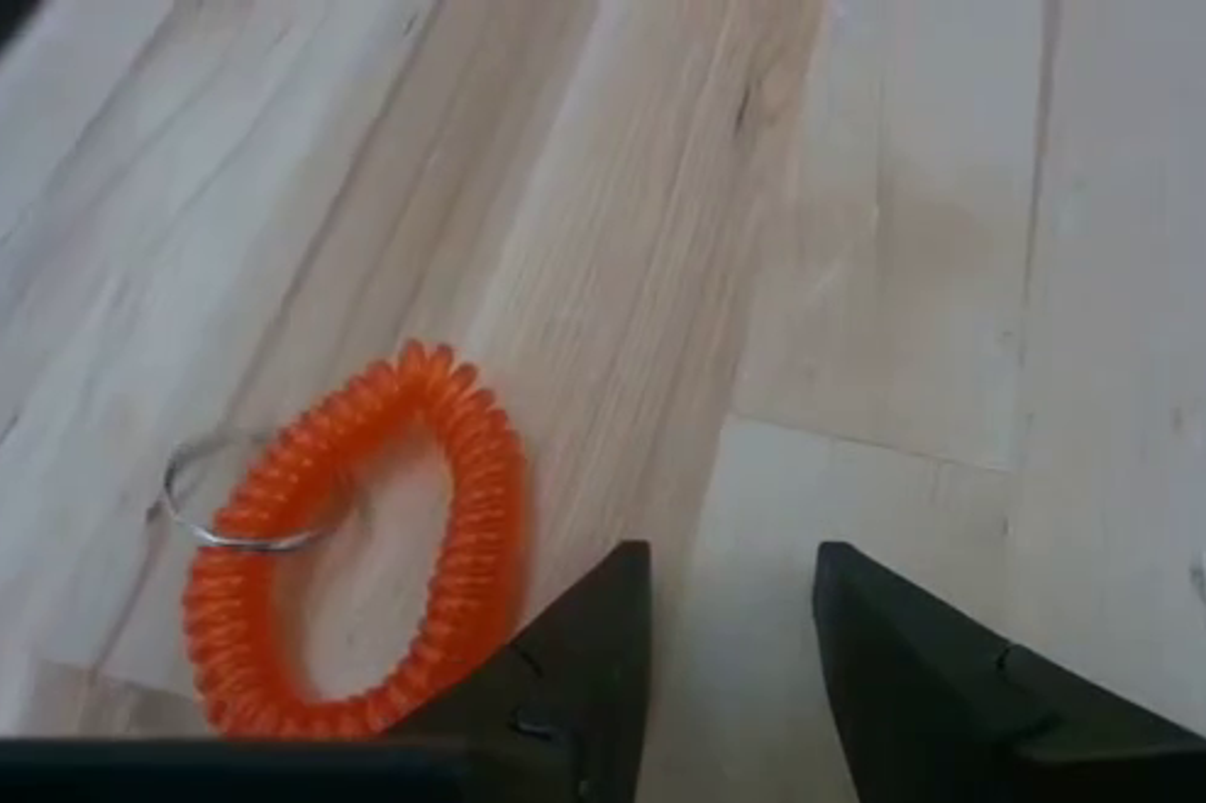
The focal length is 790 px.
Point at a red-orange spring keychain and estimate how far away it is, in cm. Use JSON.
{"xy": [413, 386], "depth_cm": 10.9}
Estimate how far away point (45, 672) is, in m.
0.10
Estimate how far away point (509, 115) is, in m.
0.13
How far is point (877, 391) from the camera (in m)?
0.11
